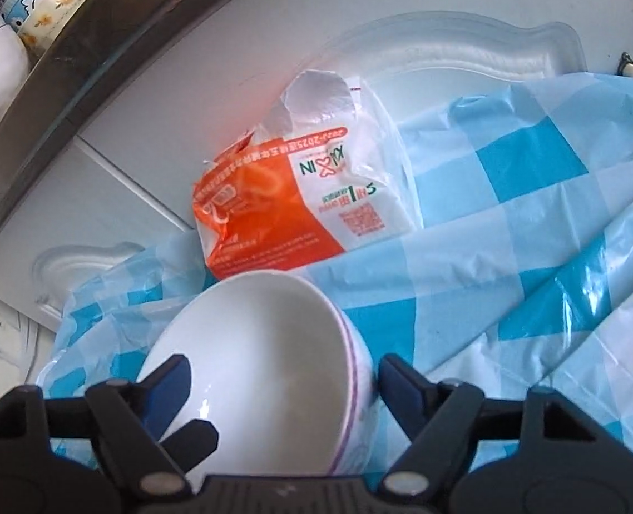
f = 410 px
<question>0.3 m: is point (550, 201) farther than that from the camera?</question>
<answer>nope</answer>
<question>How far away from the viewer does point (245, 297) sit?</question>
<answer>0.17 m</answer>
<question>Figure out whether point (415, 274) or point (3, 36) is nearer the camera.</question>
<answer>point (415, 274)</answer>
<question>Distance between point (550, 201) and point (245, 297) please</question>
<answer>0.15 m</answer>
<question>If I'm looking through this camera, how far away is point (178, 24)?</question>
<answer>0.20 m</answer>
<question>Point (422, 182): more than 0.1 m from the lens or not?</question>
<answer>yep</answer>
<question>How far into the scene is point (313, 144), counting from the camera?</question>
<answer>0.20 m</answer>
